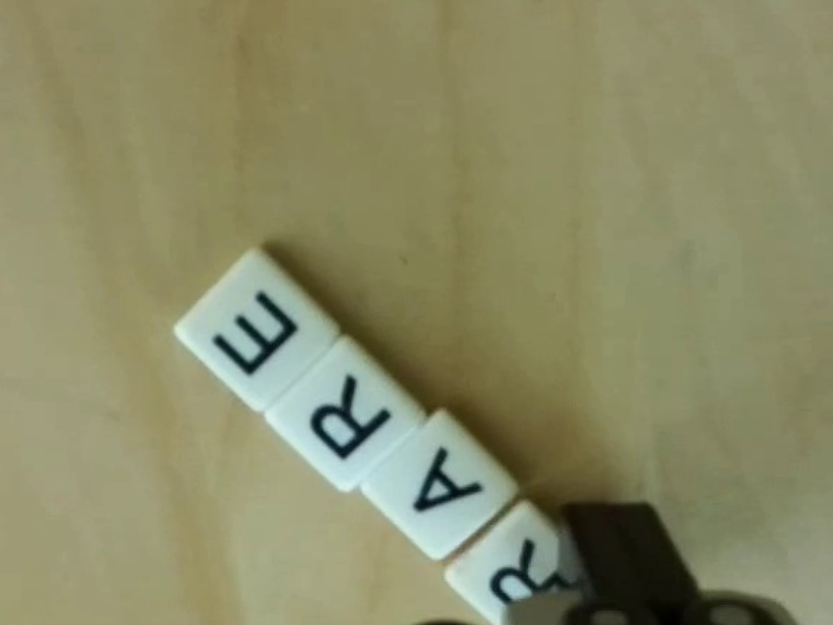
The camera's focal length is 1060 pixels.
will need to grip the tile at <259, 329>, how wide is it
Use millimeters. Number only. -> 18
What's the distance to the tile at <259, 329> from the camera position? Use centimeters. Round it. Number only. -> 16
